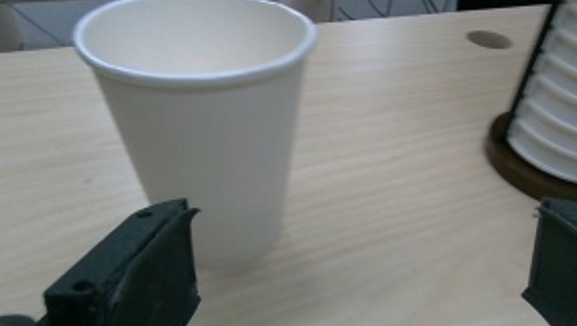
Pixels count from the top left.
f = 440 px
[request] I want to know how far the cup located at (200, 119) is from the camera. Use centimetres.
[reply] ~15.3 cm
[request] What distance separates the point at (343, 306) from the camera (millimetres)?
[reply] ~200 mm
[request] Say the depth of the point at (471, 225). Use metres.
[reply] ~0.242 m
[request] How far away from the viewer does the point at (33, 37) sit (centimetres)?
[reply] ~158.9 cm
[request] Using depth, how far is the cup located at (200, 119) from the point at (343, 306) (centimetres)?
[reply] ~10.9 cm
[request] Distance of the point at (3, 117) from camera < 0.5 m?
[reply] Yep
